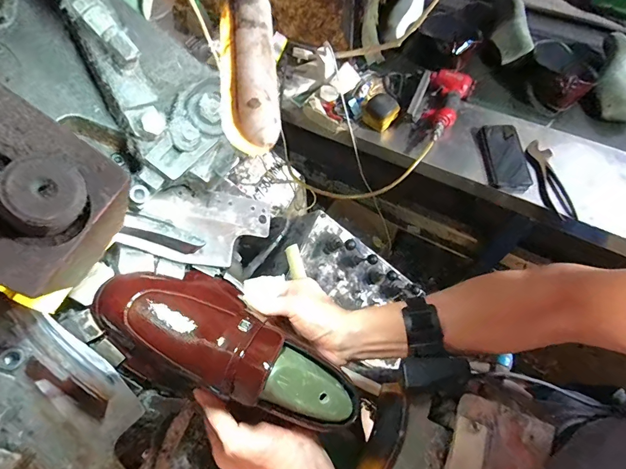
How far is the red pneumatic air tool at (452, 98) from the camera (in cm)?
91.2
